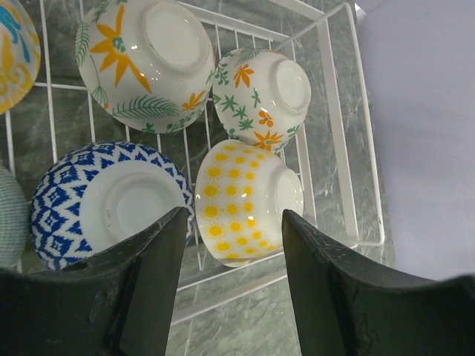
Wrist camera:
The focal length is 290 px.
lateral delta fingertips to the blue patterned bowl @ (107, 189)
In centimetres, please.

left by 8.0

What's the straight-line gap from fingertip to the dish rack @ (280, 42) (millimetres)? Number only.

302

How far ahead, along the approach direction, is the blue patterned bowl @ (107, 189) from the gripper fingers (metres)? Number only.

0.026

